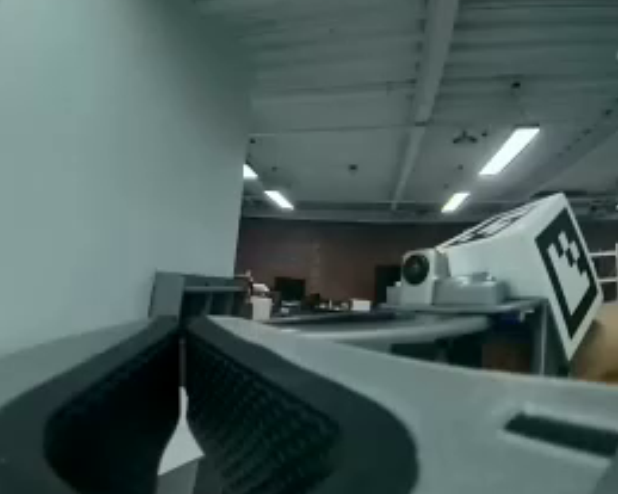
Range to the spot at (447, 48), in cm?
Approximately 198.8 centimetres.
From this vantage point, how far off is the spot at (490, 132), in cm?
Close to 358.9 centimetres.
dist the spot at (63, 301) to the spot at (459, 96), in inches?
Looks like 125.8 inches.
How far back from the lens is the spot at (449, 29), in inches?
Roughly 71.0 inches from the viewpoint.
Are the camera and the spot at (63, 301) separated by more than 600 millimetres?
yes
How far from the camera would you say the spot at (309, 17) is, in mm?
That's 1966 millimetres.
